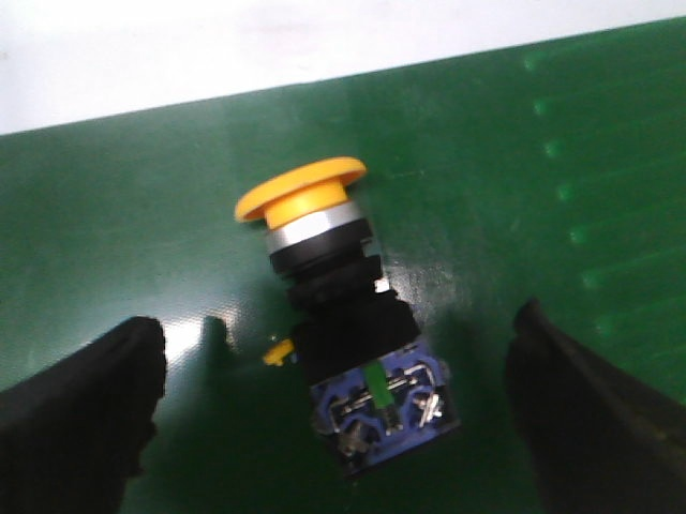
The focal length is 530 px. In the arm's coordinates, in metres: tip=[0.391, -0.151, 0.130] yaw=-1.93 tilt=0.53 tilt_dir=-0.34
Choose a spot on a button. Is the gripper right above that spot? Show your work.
Button: at (341, 343)
Where the gripper would land: (340, 375)
Gap right in the picture ≈ 0.000 m
Gap up in the picture ≈ 0.008 m
Picture right, in the arm's axes = (cos(yaw), sin(yaw)) = (cos(-1.93), sin(-1.93)) = (-0.352, -0.936)
Picture up, in the arm's axes = (-sin(yaw), cos(yaw)) = (0.936, -0.352)
Move = gap right · picture right + gap up · picture up = 0.000 · (-0.352, -0.936) + 0.008 · (0.936, -0.352) = (0.007, -0.003) m
Goal = tip + move = (0.391, -0.151) + (0.007, -0.003) = (0.398, -0.154) m
Length of the move = √(0.007² + (-0.003)²) = 0.008 m
Lined up (within 0.02 m)? 0.008 < 0.02, so yes
